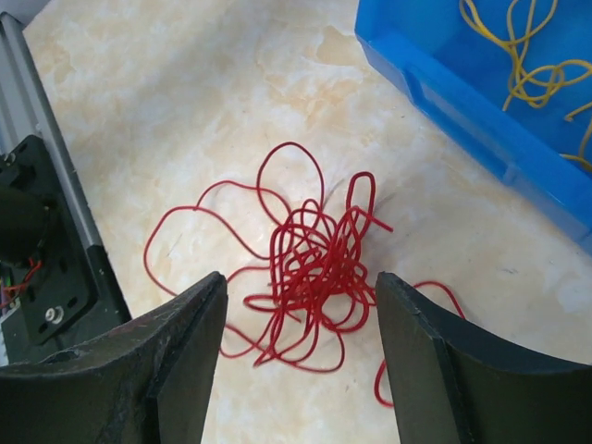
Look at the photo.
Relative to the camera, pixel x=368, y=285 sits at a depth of 0.238 metres.
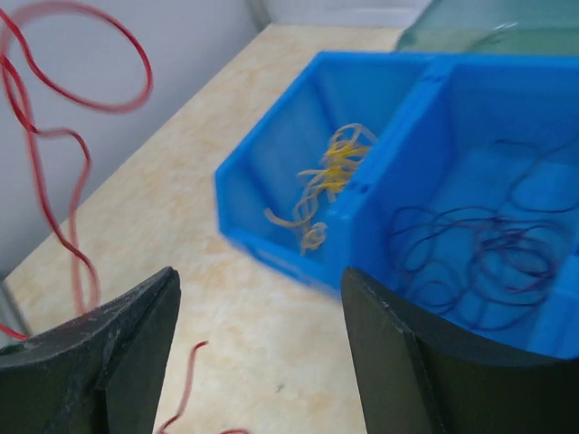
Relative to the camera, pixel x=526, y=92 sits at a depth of 0.345 metres.
